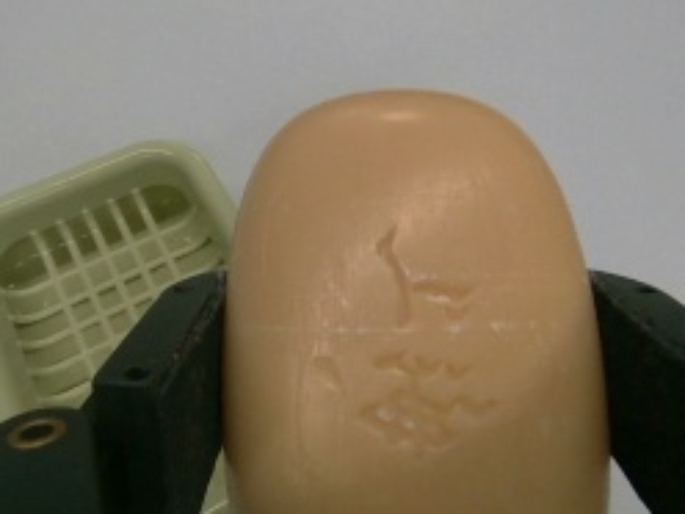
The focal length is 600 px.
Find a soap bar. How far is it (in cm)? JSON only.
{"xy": [418, 402], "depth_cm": 7.3}
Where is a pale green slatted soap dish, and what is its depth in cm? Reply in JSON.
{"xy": [67, 252], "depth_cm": 19.6}
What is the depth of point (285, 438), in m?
0.073
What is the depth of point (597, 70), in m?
0.268
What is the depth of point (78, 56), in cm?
26.0
